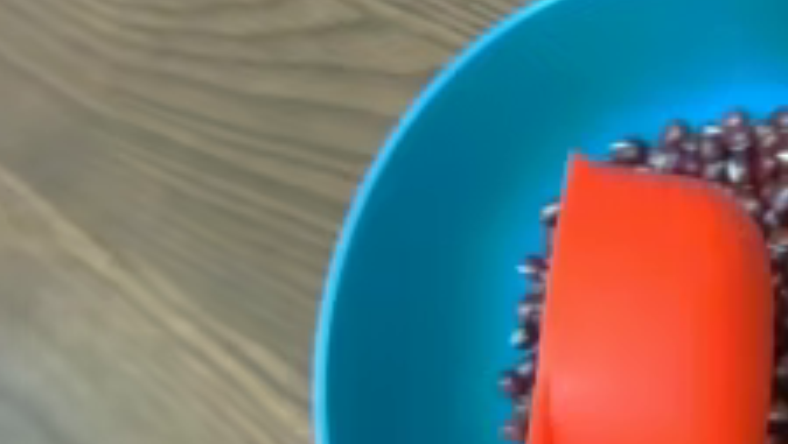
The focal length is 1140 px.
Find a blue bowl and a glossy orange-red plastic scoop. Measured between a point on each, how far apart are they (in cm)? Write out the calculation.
Blue bowl: pixel (695, 33), depth: about 24.5 cm
Glossy orange-red plastic scoop: pixel (649, 414), depth: about 14.1 cm
Gap across the image: about 7.0 cm
Depth gap = 24.5 - 14.1 = 10.4 cm
Total distance = sqrt(gap across the image^2 + depth gap^2) = sqrt(7.0^2 + 10.4^2) = 12.5 cm
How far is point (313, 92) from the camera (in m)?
0.394
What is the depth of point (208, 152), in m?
0.412
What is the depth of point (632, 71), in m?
0.258
